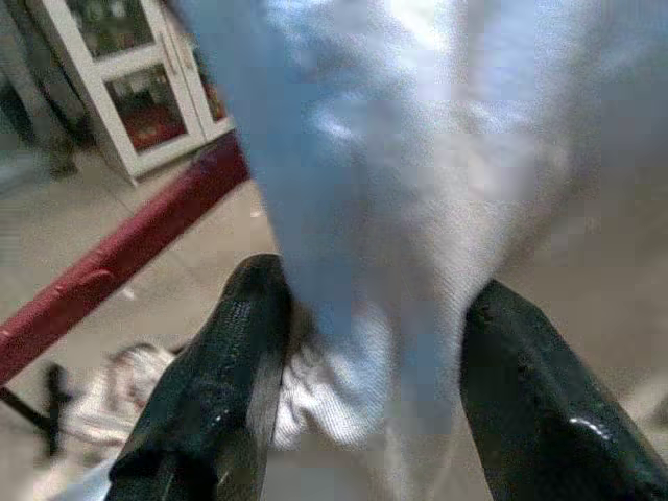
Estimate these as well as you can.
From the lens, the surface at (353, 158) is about 6 centimeters away.
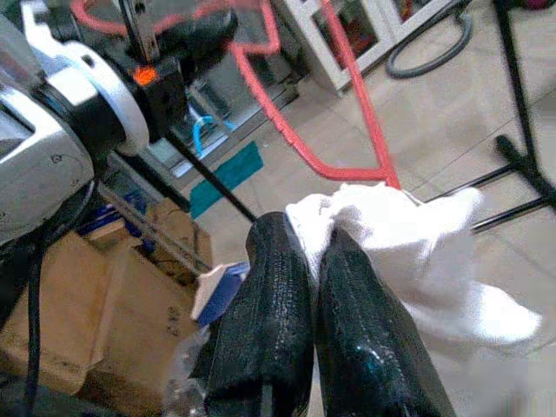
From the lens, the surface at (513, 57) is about 71 centimeters away.
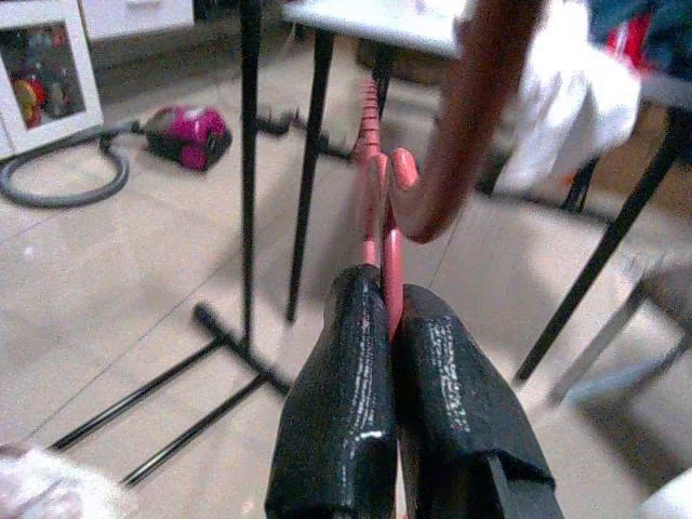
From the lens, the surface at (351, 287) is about 8 centimeters away.
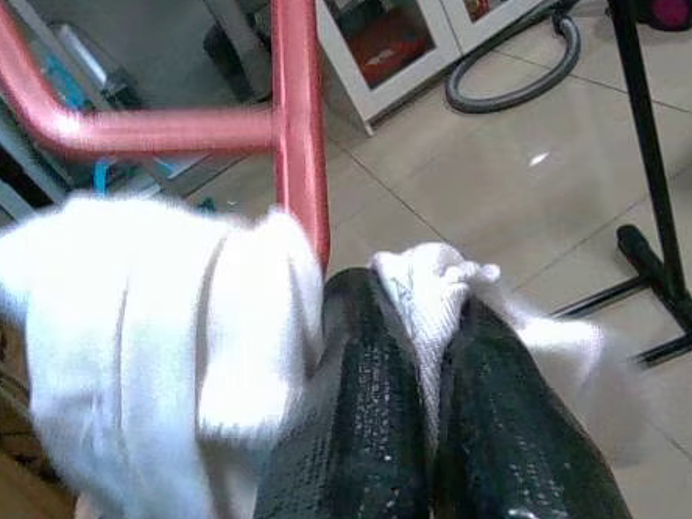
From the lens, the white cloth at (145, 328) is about 9 centimeters away.
